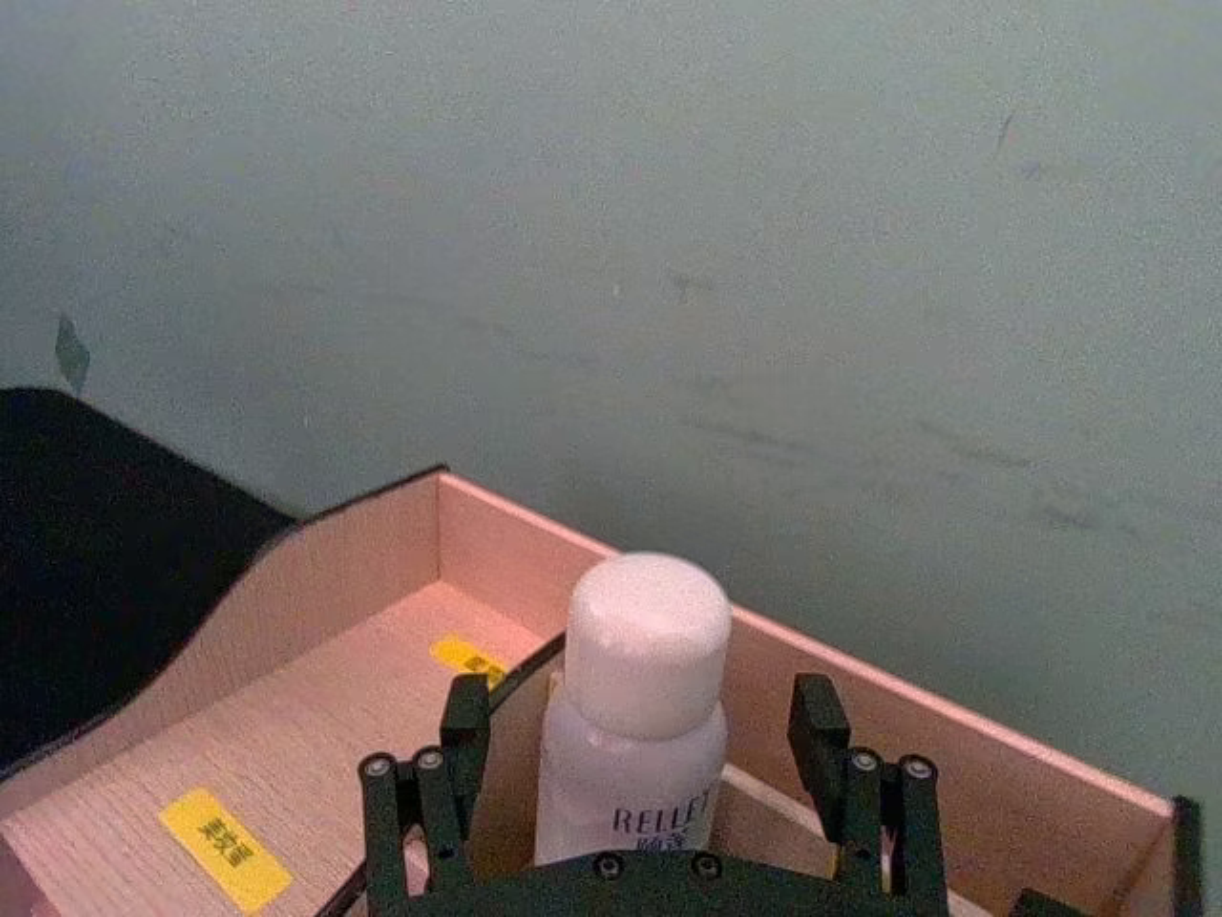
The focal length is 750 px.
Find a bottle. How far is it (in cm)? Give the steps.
Pixel: (634, 721)
Edges: (549, 706), (724, 717)
Size in pixels = sqrt((724 - 549)**2 + (717 - 706)**2) = 175 px
Physical size ~ 4.0 cm
Distance from the camera = focal length * physical size / size in pixels = 750 * 4.0 / 175 = 17.1 cm
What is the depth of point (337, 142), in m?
0.404
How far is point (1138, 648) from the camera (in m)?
0.264
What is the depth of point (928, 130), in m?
0.247
